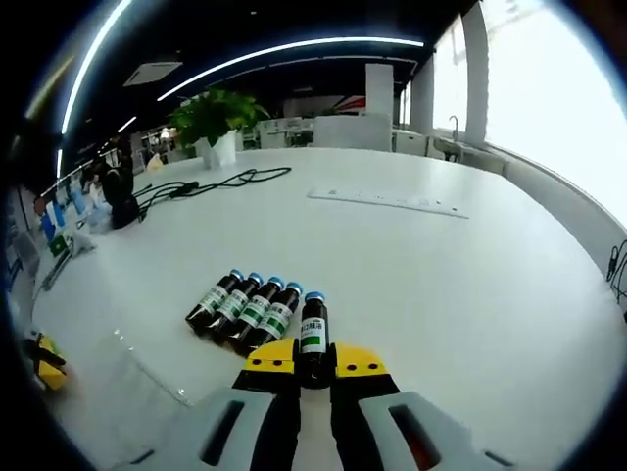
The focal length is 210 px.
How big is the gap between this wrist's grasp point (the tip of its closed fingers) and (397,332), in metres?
0.051

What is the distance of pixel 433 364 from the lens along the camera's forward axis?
114 millimetres

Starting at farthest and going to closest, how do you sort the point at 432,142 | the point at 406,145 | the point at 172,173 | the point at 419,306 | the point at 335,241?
the point at 406,145
the point at 432,142
the point at 172,173
the point at 335,241
the point at 419,306

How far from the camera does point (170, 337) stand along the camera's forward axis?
0.131m

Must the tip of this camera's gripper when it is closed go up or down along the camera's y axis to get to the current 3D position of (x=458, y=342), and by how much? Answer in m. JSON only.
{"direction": "down", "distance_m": 0.025}

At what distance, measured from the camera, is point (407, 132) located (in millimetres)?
2402

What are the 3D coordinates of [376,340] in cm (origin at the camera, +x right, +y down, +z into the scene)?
(4.0, 7.3, 13.9)

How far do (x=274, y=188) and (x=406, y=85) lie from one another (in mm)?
6271

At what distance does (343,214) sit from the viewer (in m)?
0.309

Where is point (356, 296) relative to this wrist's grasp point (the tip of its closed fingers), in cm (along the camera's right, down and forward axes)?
(1.8, -0.7, 4.9)

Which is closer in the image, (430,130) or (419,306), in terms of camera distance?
(419,306)

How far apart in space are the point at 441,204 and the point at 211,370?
415 millimetres

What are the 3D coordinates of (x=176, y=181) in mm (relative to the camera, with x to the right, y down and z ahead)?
(-531, -223, 597)

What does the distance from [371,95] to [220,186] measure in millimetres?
5403

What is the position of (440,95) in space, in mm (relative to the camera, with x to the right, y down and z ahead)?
(2232, -2772, 2721)

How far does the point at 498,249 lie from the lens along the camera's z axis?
0.727 ft

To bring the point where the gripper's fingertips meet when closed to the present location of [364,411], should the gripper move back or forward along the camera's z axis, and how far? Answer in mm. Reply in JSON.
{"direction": "back", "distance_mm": 78}

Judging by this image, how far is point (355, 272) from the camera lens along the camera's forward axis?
0.203 m

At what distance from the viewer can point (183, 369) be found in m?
0.109

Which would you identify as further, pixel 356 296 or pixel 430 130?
pixel 430 130

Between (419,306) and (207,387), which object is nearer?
(207,387)

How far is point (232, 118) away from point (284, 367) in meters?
0.742

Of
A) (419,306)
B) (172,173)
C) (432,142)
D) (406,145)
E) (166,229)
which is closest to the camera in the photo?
(419,306)

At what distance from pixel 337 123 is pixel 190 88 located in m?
5.785

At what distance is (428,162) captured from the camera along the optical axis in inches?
27.17

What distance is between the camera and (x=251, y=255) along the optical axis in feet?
0.753

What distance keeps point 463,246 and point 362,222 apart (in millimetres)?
147
